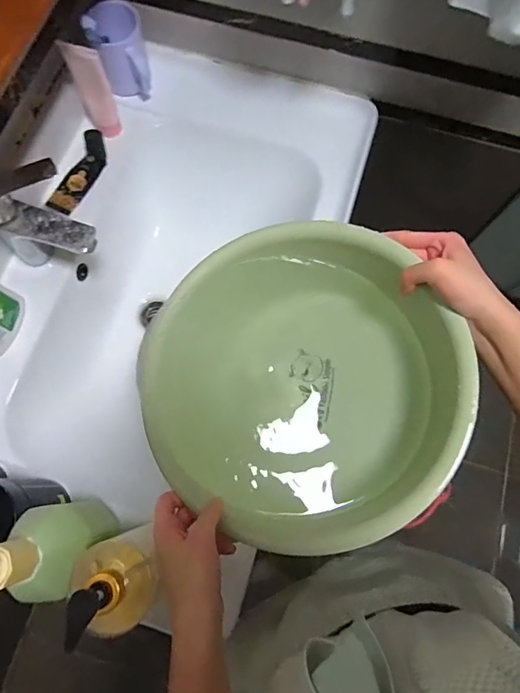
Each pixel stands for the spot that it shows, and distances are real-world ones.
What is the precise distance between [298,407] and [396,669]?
10.08 inches

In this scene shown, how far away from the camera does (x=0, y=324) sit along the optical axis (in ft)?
1.940

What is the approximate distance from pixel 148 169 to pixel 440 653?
73.7 cm

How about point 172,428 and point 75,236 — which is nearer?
point 172,428

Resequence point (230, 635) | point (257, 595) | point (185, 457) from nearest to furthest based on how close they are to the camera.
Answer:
point (185, 457)
point (230, 635)
point (257, 595)

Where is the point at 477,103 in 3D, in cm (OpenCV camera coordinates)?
(35.8, -40.1, 72.4)

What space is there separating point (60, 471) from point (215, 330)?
396 millimetres

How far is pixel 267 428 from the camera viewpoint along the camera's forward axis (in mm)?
496

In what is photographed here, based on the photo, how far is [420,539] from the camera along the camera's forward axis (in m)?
0.595

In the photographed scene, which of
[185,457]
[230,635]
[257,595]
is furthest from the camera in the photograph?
[257,595]

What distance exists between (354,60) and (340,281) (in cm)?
43.1

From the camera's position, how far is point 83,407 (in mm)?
744

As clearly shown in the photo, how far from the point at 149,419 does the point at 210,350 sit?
0.100 metres

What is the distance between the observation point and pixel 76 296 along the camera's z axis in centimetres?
72.7

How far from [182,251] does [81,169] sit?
21.0 cm

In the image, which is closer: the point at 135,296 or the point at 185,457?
the point at 185,457

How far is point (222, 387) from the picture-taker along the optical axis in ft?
1.616

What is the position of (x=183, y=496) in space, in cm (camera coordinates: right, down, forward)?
(-7.2, 14.2, 41.8)

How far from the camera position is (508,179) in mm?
817

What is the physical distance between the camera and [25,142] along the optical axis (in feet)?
2.141

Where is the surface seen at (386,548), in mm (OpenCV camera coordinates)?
(163, 261, 576)

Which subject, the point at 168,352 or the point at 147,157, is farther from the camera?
the point at 147,157

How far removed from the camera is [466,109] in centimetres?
74.5
